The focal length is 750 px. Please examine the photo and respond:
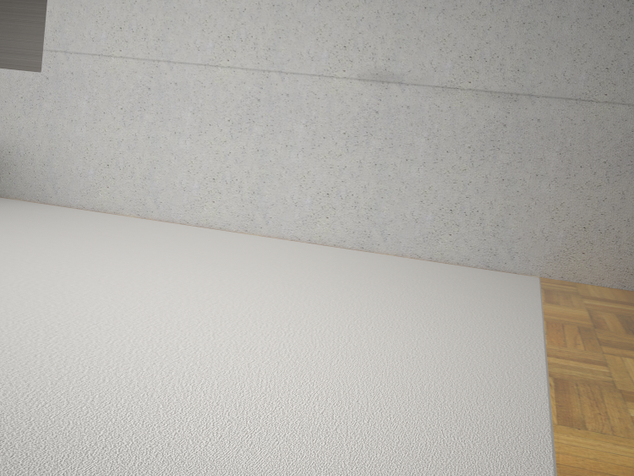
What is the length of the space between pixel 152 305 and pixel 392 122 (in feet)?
8.86

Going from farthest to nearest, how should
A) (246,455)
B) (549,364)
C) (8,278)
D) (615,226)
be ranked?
1. (615,226)
2. (8,278)
3. (549,364)
4. (246,455)

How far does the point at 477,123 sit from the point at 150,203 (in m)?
2.49

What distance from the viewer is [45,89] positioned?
19.2ft

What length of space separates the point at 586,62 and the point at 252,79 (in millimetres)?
2300

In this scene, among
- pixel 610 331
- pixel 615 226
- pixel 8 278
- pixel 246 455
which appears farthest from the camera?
pixel 615 226

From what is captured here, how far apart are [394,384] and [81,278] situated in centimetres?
163

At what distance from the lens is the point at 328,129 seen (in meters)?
5.25

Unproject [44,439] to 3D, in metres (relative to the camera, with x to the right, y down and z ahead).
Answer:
(-0.57, 0.42, 1.61)

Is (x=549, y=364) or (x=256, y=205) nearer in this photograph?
(x=549, y=364)

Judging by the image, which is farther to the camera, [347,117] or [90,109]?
[90,109]

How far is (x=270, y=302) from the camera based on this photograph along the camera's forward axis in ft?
10.5

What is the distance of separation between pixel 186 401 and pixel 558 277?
3.55m

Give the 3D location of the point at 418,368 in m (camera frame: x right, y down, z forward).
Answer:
(0.33, 0.42, 2.45)

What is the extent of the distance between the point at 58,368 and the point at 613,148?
3.84 m

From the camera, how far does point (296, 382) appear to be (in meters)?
2.16

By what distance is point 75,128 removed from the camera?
580cm

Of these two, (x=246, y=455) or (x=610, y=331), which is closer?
(x=246, y=455)

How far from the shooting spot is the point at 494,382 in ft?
7.80

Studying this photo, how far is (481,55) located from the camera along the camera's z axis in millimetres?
4913

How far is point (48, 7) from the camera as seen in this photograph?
578cm

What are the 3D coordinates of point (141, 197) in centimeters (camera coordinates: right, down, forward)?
(-132, -31, 570)

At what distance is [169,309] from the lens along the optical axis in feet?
9.44
